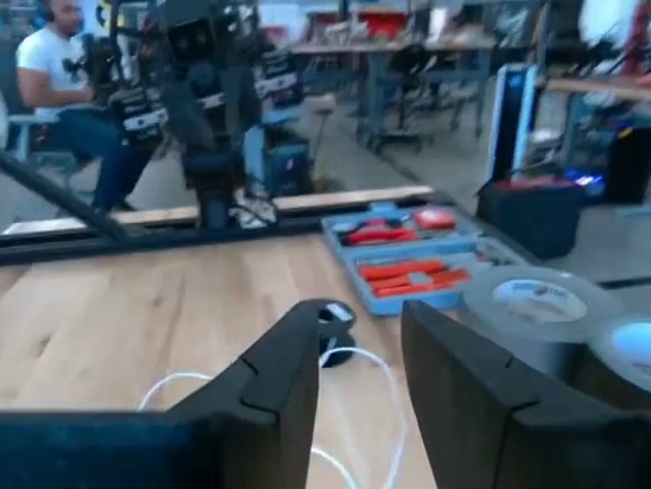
For alignment with the spool at (508,312), the direction of travel is right.
